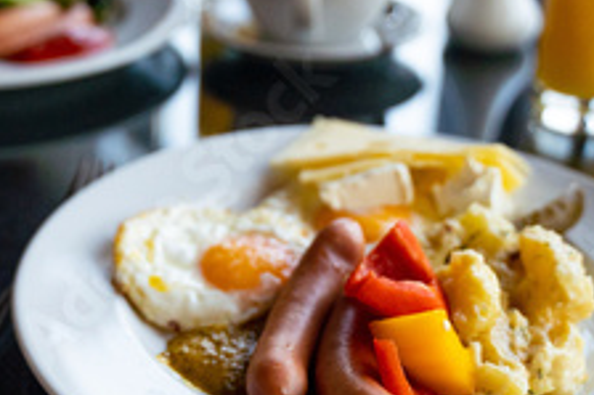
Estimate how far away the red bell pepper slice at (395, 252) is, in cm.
37.2
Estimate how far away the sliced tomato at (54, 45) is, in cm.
64.8
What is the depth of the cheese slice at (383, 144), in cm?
47.0
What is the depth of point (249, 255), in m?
0.410
